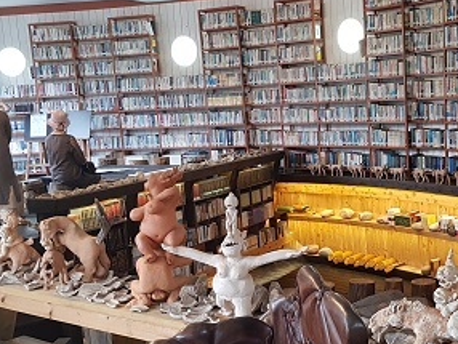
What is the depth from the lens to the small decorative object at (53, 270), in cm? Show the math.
Opposite edges: (52, 246), (52, 288)
Physical span parallel to the image plane ≈ 25.4 cm
Apparent span = 288 - 246 = 42 px
Focal length ≈ 720 px
Distance = focal length × physical span / apparent span = 720 × 25.4 / 42 = 435.4 cm
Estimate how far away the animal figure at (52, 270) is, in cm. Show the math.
Opposite edges: (52, 247), (52, 288)
Physical span parallel to the image plane ≈ 24.8 cm
Apparent span = 288 - 247 = 41 px
Distance = focal length × physical span / apparent span = 720 × 24.8 / 41 = 435.5 cm
